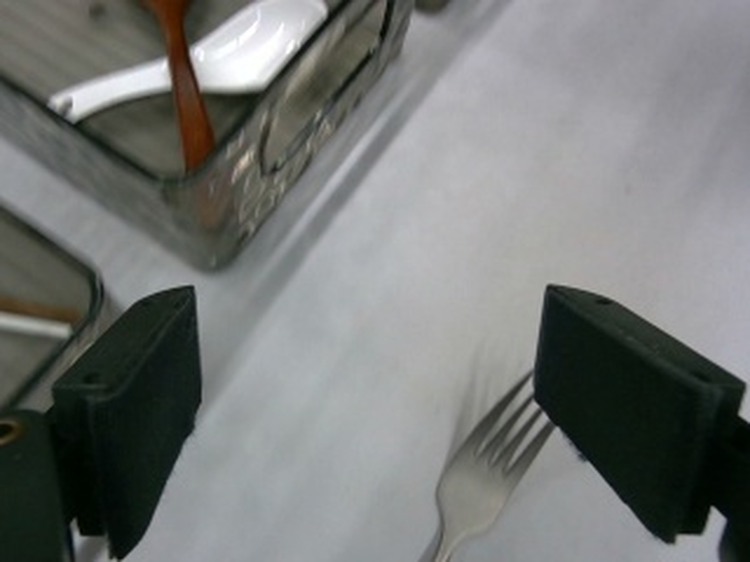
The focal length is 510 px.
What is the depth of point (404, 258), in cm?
21.2
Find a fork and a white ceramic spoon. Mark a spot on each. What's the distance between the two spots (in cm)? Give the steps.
Fork: pixel (483, 469), depth ≈ 18.5 cm
White ceramic spoon: pixel (240, 57), depth ≈ 22.0 cm
Offset across the image ≈ 19.2 cm
Depth offset = 22.0 - 18.5 = 3.5 cm
Distance = √(offset across the image² + depth offset²) = √(19.2² + 3.5²) = 19.5 cm
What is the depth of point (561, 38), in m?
0.26
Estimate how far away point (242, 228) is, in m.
0.19
